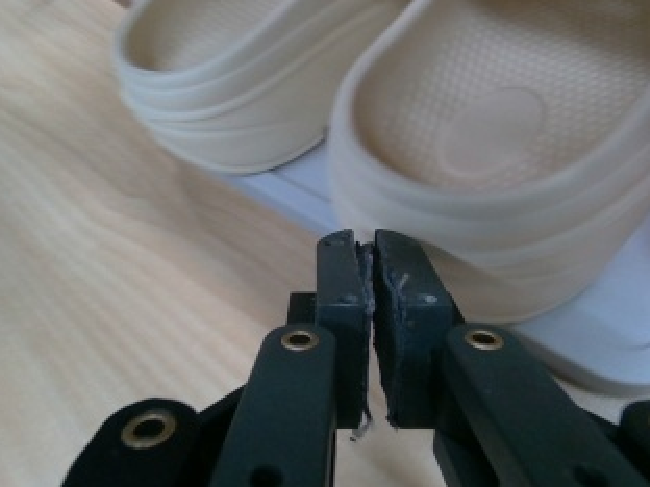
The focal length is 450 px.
Between the wooden table @ (x=44, y=254) and the surface at (x=517, y=259), which is at greater depth?

the wooden table @ (x=44, y=254)

distance camera the surface at (x=382, y=42)
(Unit: inches) Round it.

approximately 5 in

how far away is the wooden table @ (x=44, y=254) from the surface at (x=1, y=292)
(Unit: inches) Round it.

approximately 1 in

Next, the distance between the surface at (x=611, y=155) and the surface at (x=517, y=259). (Unit: inches) Round it.

approximately 1 in

Please tell me whether the surface at (x=55, y=19) or the surface at (x=259, y=78) is farther from the camera.

the surface at (x=55, y=19)

Give me the range from the camera to the surface at (x=1, y=292). (Unit: inches) Round it.

approximately 8 in

